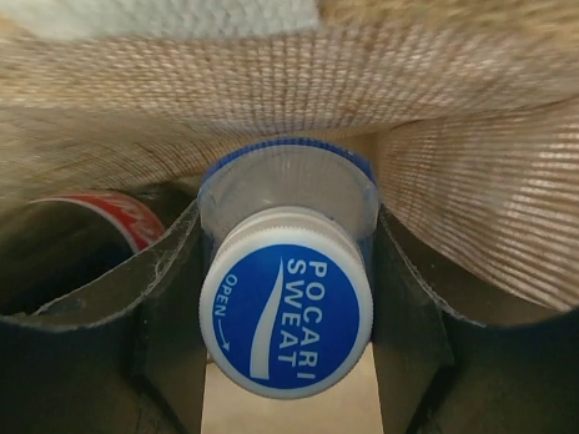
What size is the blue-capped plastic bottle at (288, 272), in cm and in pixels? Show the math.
Physical size ~ 6.0 cm
Endpoints: (288, 139), (288, 398)
Apparent size = 398 - 139 = 259 px
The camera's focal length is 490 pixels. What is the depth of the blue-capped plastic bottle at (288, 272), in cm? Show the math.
Depth = focal length * physical size / apparent size = 490 * 6.0 / 259 = 11.4 cm
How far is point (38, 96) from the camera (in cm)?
10.5
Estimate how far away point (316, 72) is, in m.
0.090
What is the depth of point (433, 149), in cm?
16.4
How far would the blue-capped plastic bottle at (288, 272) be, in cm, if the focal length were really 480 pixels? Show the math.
Depth = focal length * physical size / apparent size = 480 * 6.0 / 259 = 11.1 cm
